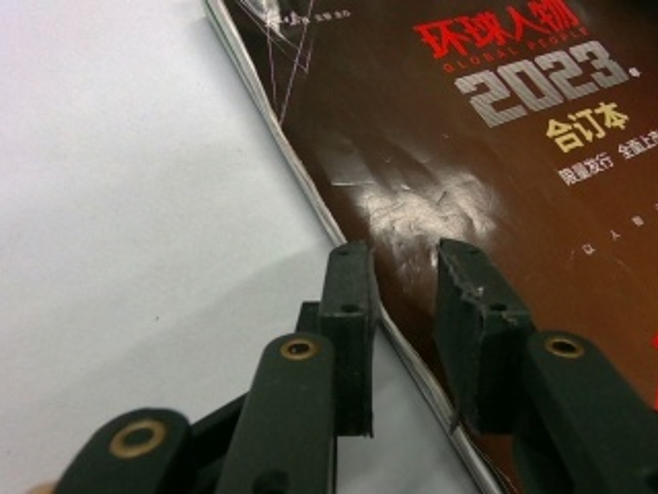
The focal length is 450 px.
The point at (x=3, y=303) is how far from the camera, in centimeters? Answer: Maybe 11cm.
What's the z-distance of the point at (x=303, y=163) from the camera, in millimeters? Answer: I'd say 120mm.
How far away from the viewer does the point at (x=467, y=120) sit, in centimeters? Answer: Maybe 14cm.
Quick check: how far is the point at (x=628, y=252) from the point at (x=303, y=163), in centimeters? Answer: 10cm
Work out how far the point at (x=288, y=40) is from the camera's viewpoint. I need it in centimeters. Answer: Roughly 14cm from the viewpoint.
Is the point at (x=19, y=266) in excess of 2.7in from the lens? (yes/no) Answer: yes
